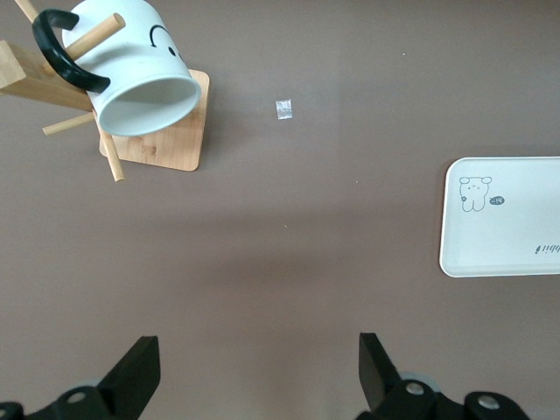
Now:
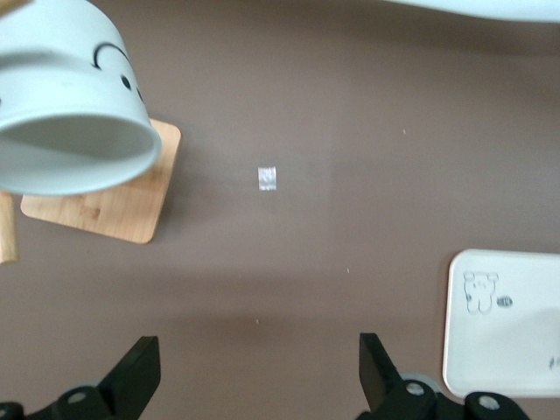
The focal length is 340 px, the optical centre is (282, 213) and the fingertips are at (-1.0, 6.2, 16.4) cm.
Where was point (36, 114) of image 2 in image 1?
[130, 85]
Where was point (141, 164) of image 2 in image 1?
[187, 108]
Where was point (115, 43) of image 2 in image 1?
[159, 24]
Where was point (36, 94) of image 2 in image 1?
[127, 73]
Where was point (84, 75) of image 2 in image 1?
[149, 54]
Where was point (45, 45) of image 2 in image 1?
[125, 41]
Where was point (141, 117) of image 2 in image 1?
[185, 74]
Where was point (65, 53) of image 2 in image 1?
[136, 42]
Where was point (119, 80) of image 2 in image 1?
[168, 51]
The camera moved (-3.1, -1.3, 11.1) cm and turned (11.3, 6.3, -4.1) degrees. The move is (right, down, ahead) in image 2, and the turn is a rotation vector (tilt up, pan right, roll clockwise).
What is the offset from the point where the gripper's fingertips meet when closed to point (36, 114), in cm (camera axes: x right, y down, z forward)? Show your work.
Match in image 1: (130, 85)
Lens distortion: small
Corrected for the turn = (130, 85) rotated by (-11.3, -6.3, 4.1) degrees = (100, 141)
Disparity in x = 100 − 36 = 64 px
Pixels from centre = 100 − 282 = -182 px
Depth = (focal length × move right − pixels from centre × move ahead) ÷ disparity = (340 × (-3.1) − (-182) × 11.1) ÷ 64 = (-1054 − (-2020.2)) ÷ 64 = 966.2 ÷ 64 = 15.1 cm
Right of the camera ≈ -11.1 cm
Down from the camera ≈ -4.5 cm
From the fingertips = (right, down, depth) − fingertips = (-11.1, -4.5, 15.1) − (-1.0, 6.2, 16.4) = (-10.1, -10.7, -1.3) cm
Would closing now pinch that exact spot? no
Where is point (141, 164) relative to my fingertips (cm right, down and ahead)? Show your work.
Match in image 1: (187, 108)
Lens distortion: small
Corrected for the turn = (187, 108) rotated by (-11.3, -6.3, 4.1) degrees = (156, 168)
Disparity in x = 156 − 141 = 15 px
Pixels from centre = 156 − 282 = -126 px
Depth = (focal length × move right − pixels from centre × move ahead) ÷ disparity = (340 × (-3.1) − (-126) × 11.1) ÷ 15 = (-1054 − (-1398.6)) ÷ 15 = 344.6 ÷ 15 = 23.0 cm
Right of the camera = (x − centre x) × depth ÷ focal length = (141 − 282) × 23.0 ÷ 340 = -9.5 cm
Down from the camera = (y − centre y) × depth ÷ focal length = (164 − 213) × 23.0 ÷ 340 = -3.3 cm
From the fingertips = (right, down, depth) − fingertips = (-9.5, -3.3, 23.0) − (-1.0, 6.2, 16.4) = (-8.5, -9.5, 6.6) cm
Would closing now pinch that exact spot? no
